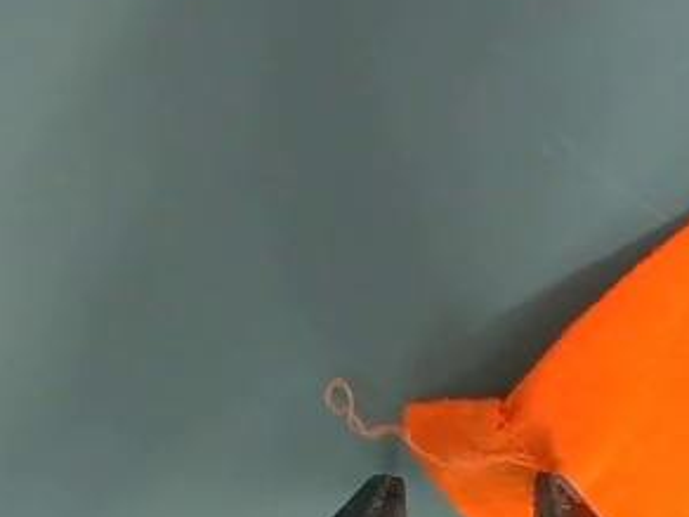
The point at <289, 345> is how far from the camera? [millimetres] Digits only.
145
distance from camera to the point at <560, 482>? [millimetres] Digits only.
136
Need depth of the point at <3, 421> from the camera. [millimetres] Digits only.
149
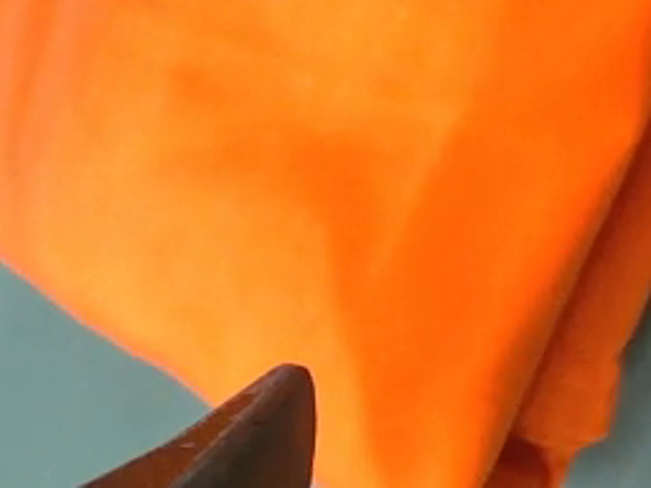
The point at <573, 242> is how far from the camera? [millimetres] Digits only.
165
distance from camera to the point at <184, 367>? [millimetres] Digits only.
235
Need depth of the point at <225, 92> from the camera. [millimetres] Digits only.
220
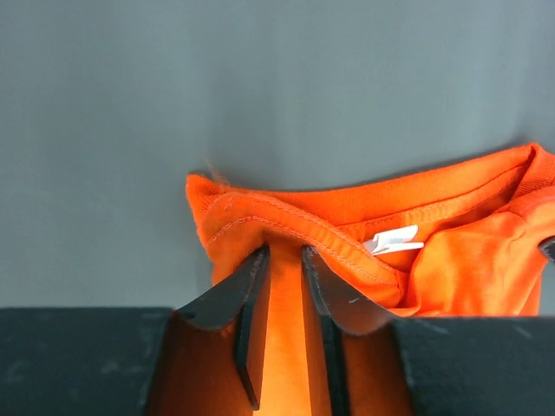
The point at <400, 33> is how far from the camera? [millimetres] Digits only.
146
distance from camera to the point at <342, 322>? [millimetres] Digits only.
69
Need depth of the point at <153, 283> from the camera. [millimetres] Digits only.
138
